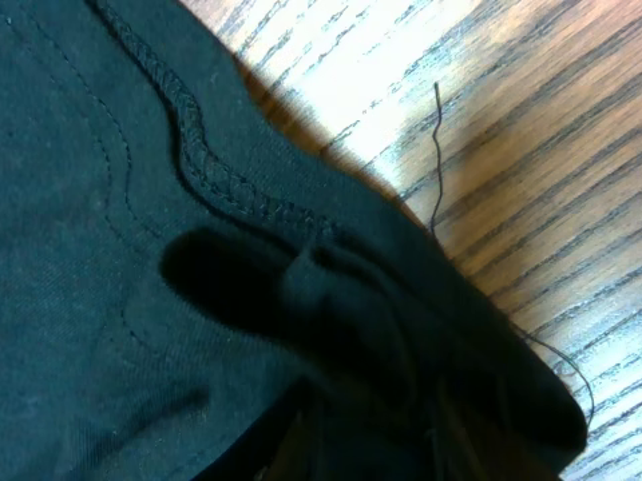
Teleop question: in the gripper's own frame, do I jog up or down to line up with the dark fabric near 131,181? up
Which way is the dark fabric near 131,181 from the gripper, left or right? left
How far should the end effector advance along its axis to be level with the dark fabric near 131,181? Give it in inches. approx. 0.8 in
